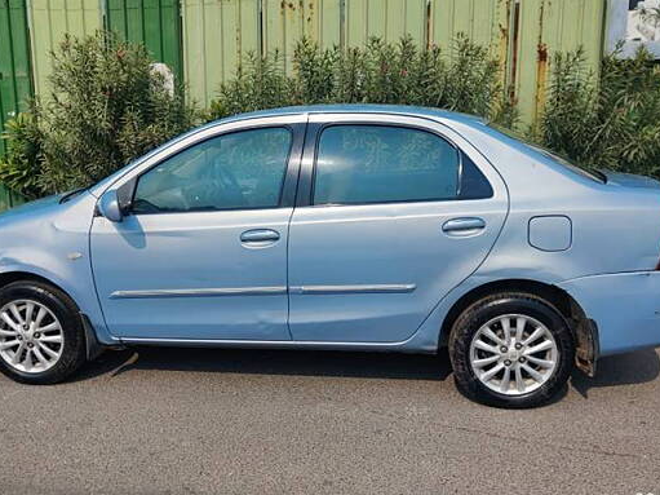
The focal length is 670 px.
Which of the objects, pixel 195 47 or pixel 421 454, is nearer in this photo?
pixel 421 454

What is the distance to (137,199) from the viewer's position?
12.6 ft

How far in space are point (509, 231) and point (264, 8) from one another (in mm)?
5993

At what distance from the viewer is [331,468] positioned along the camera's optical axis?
125 inches

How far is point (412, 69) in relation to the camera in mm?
7395

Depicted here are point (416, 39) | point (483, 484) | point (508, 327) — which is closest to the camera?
point (483, 484)

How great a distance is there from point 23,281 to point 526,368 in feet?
9.65

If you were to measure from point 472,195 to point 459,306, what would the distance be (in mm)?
619

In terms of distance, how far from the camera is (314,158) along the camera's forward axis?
374cm

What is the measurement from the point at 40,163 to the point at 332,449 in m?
6.61

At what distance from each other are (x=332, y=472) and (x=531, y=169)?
1868 mm

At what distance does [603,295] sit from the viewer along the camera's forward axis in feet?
11.5

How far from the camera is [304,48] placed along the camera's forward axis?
7750mm

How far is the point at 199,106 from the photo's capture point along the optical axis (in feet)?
28.4

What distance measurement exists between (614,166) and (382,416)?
4979 millimetres

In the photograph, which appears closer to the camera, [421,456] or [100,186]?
[421,456]

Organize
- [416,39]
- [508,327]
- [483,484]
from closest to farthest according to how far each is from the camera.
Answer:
[483,484]
[508,327]
[416,39]

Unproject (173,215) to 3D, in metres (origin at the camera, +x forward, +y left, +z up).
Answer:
(3.77, 0.88, 0.18)

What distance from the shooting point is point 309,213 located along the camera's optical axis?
3647 millimetres

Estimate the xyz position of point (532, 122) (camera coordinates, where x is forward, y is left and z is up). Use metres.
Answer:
(8.36, -2.53, 1.56)

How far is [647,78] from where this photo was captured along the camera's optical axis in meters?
7.53

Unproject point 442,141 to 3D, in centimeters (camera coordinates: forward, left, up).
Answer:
(372, -62, 59)

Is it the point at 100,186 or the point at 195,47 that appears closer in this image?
the point at 100,186
